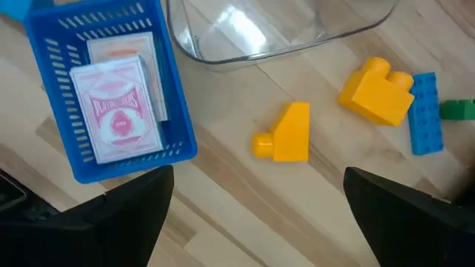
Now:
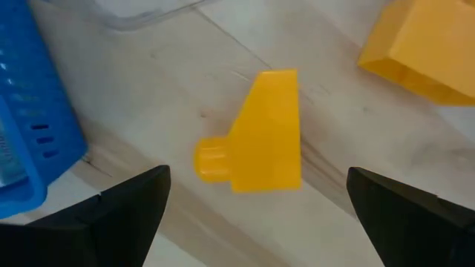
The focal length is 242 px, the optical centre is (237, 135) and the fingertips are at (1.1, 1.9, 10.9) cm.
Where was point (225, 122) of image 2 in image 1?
[266, 126]
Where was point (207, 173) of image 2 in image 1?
[261, 152]
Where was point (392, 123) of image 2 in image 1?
[355, 133]
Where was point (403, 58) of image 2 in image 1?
[358, 102]
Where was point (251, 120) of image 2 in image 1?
[286, 126]
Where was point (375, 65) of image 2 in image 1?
[346, 103]
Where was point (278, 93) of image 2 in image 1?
[301, 114]
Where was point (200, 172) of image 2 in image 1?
[255, 151]
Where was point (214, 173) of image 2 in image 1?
[264, 152]
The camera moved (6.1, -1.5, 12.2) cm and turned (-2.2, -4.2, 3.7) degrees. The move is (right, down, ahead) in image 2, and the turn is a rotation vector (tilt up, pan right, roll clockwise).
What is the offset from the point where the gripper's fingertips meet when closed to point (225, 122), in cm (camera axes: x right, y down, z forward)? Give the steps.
In image 1: (266, 126)
Lens distortion: small
With the camera's turn undone = (266, 126) rotated by (2.2, 4.2, -3.7) degrees = (283, 114)
Shift in x = 283 - 225 = 58 px
Pixels from centre = 283 - 237 = 46 px
Depth = (focal length * move right - pixels from centre * move ahead) / shift = (242 * 6.1 - 46 * 12.2) / 58 = (1476.2 - 561.2) / 58 = 915 / 58 = 15.8 cm
Right of the camera = (x - centre x) * depth / focal length = (225 - 237) * 15.8 / 242 = -0.8 cm
Down from the camera = (y - centre y) * depth / focal length = (122 - 135) * 15.8 / 242 = -0.8 cm
Offset = (right, down, depth) - fingertips = (-0.8, -0.8, 15.8) - (1.1, 1.9, 10.9) = (-1.9, -2.7, 4.9) cm
Between the fingers? no
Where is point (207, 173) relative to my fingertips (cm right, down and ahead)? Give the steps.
In image 1: (261, 152)
Lens distortion: small
With the camera's turn undone = (261, 152) rotated by (2.2, 4.2, -3.7) degrees = (280, 141)
Shift in x = 280 - 207 = 73 px
Pixels from centre = 280 - 237 = 43 px
Depth = (focal length * move right - pixels from centre * move ahead) / shift = (242 * 6.1 - 43 * 12.2) / 73 = (1476.2 - 524.6) / 73 = 951.6 / 73 = 13.0 cm
Right of the camera = (x - centre x) * depth / focal length = (207 - 237) * 13.0 / 242 = -1.6 cm
Down from the camera = (y - centre y) * depth / focal length = (173 - 135) * 13.0 / 242 = 2.0 cm
Offset = (right, down, depth) - fingertips = (-1.6, 2.0, 13.0) - (1.1, 1.9, 10.9) = (-2.7, 0.1, 2.1) cm
Between the fingers? no
